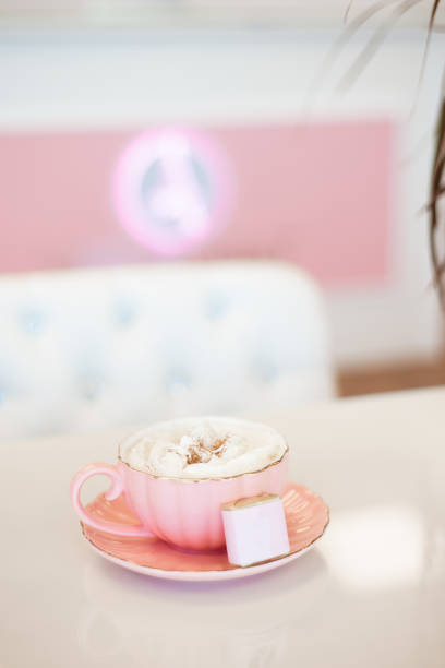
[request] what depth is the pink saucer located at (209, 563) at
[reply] roughly 63.0 centimetres
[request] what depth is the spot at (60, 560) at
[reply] roughly 65.7 centimetres
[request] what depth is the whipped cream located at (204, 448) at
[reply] roughly 66.1 centimetres
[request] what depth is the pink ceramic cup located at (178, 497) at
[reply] roughly 61.9 centimetres
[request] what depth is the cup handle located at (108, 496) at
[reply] roughly 66.7 centimetres
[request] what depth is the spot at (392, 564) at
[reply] roughly 64.3 centimetres
